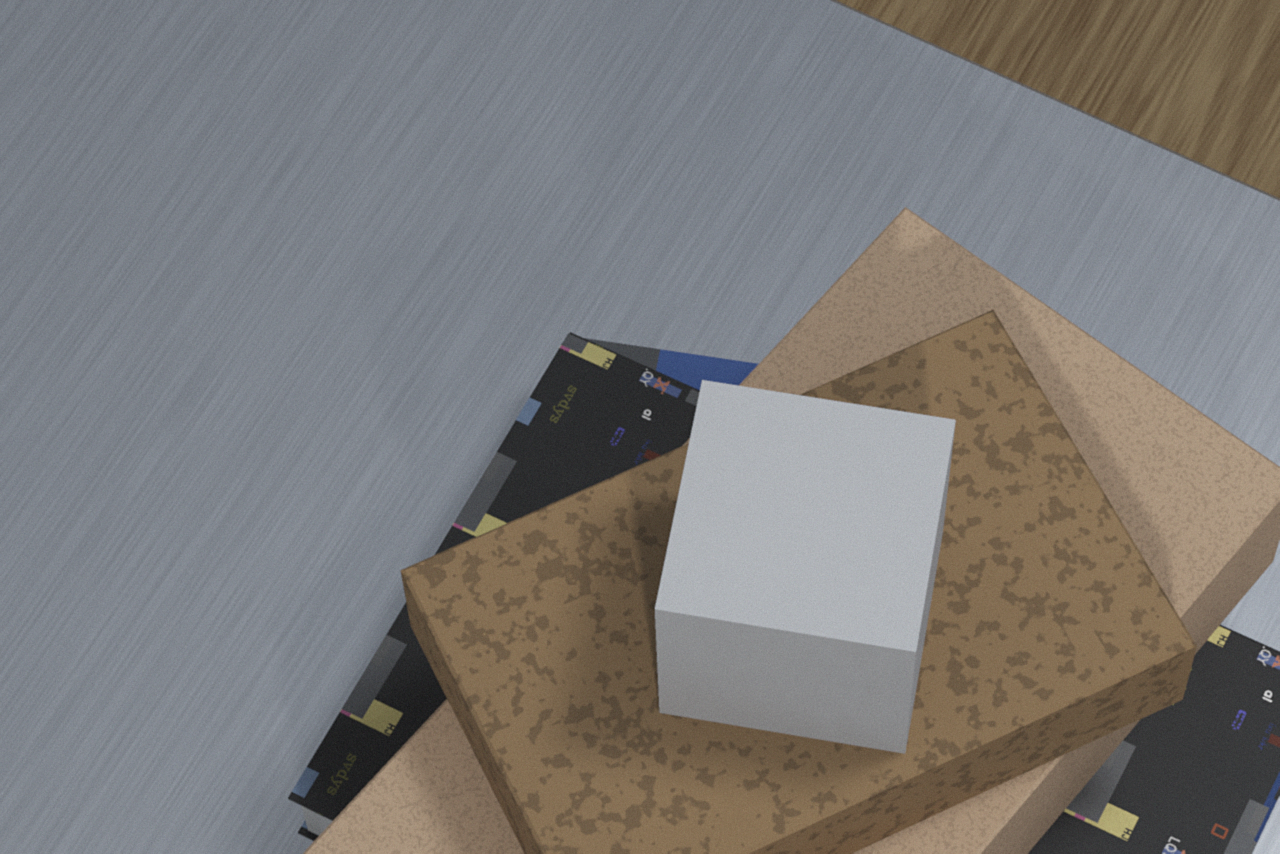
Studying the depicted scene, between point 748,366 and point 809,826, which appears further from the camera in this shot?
point 748,366

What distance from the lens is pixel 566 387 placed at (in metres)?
0.911

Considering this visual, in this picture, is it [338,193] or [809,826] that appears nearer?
[809,826]

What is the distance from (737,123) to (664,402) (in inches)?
4.31

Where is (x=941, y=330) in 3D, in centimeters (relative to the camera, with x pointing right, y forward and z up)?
(7.0, 86.4, 2.2)

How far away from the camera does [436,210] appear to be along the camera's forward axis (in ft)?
3.202

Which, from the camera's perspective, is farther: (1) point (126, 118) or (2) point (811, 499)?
(1) point (126, 118)

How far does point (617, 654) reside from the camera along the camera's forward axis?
31.31 inches

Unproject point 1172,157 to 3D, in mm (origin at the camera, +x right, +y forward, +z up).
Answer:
(139, 978, 70)

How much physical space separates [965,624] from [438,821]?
0.122 m

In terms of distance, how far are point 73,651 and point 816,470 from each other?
0.245 m

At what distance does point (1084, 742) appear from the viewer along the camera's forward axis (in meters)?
0.814

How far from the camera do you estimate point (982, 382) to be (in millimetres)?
823

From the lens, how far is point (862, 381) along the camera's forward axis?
82.4 centimetres

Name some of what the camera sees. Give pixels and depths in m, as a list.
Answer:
- box (993, 670): 0.792 m

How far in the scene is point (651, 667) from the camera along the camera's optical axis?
794mm

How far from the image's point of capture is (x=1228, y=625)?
0.917m

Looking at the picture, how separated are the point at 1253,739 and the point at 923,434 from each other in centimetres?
15.2
